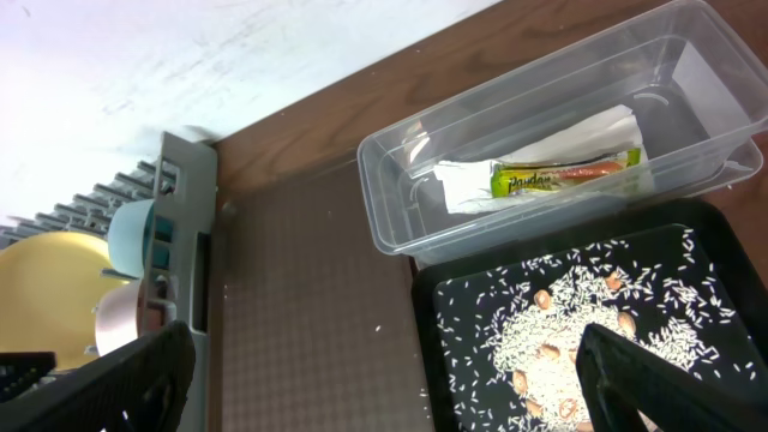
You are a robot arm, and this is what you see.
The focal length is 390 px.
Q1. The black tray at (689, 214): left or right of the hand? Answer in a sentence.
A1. The side of the gripper that the black tray at (689, 214) is on is the right.

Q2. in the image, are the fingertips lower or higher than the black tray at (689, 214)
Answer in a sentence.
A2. The fingertips are lower in the image.

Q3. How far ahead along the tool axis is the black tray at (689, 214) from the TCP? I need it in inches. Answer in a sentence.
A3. The fingertips would draw even with the black tray at (689, 214) after a forward move of 9.3 inches.

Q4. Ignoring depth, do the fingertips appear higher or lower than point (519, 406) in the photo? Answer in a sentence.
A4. The fingertips are higher in the photo.

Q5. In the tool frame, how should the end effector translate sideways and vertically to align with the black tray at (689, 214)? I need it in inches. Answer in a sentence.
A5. It's 10.6 inches to the right and 2.7 inches down in the gripper's frame.

